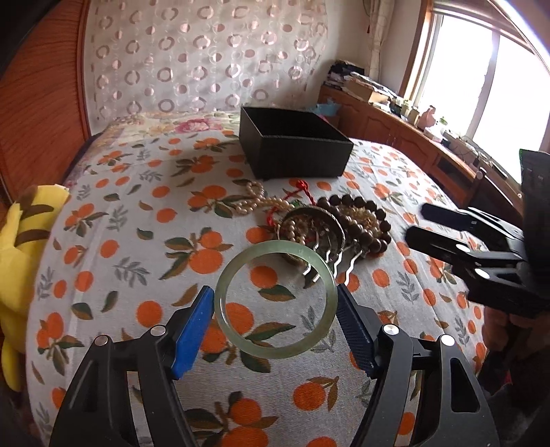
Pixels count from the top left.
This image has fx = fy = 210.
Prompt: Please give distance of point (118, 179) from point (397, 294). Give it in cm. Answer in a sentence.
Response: In the real scene, point (118, 179) and point (397, 294) are separated by 35.0 cm, point to point.

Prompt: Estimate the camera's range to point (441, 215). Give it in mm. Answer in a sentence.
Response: Looking through the camera, point (441, 215) is about 160 mm away.

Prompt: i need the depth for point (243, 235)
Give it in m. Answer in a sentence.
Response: In camera coordinates, point (243, 235) has a depth of 0.190 m.

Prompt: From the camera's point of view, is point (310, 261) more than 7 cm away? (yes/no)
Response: yes

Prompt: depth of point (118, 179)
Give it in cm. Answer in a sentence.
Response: Point (118, 179) appears at a camera distance of 21.5 cm.

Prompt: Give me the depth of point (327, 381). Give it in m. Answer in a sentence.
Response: Measured from the camera, point (327, 381) is 0.115 m away.

